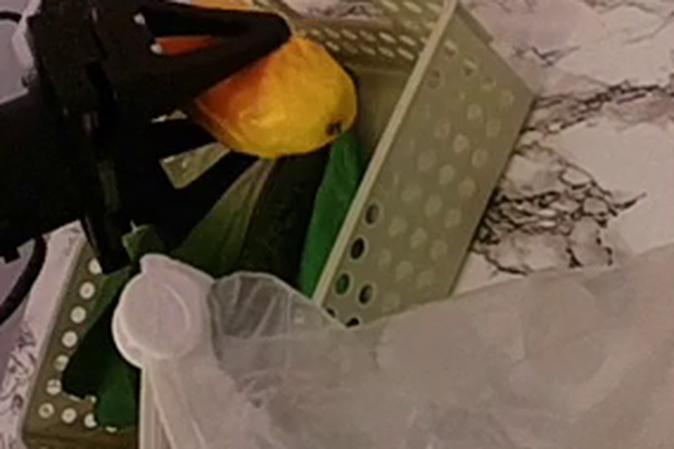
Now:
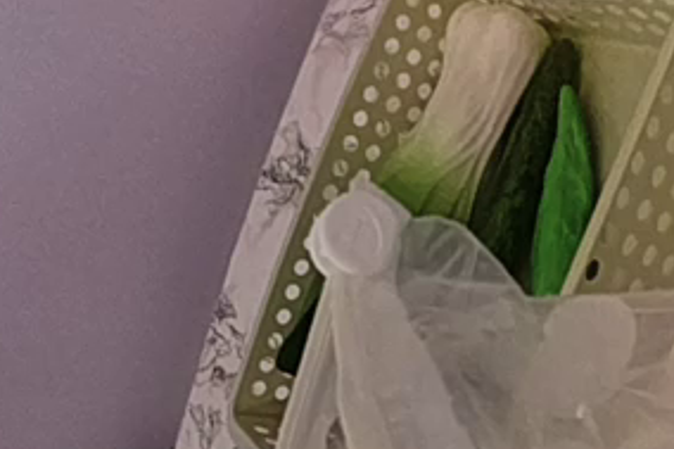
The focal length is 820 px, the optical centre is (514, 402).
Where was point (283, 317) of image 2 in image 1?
[69, 339]
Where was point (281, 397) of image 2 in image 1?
[67, 420]
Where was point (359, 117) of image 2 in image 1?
hidden
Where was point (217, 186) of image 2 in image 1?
hidden
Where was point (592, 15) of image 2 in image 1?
[366, 43]
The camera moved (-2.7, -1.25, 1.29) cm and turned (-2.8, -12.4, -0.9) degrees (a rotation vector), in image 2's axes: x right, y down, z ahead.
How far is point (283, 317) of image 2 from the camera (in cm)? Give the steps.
In image 1: (69, 339)
Lens distortion: too large to triangulate
Estimated depth ≈ 44.8 cm
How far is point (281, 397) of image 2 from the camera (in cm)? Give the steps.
In image 1: (67, 420)
Lens distortion: too large to triangulate
Estimated depth ≈ 46.2 cm
